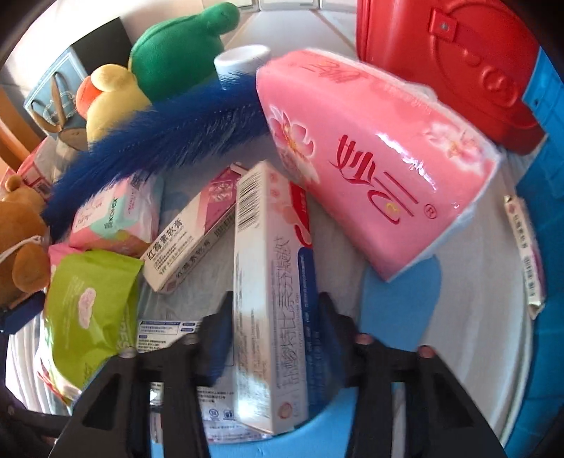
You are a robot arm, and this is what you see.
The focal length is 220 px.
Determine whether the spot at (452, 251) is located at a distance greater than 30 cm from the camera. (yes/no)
no
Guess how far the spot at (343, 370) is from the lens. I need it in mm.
~64 mm
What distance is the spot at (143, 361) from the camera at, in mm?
~65 mm
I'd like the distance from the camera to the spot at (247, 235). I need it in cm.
~10.5 cm
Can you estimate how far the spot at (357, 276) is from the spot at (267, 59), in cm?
~16.1 cm
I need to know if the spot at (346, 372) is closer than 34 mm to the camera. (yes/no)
no
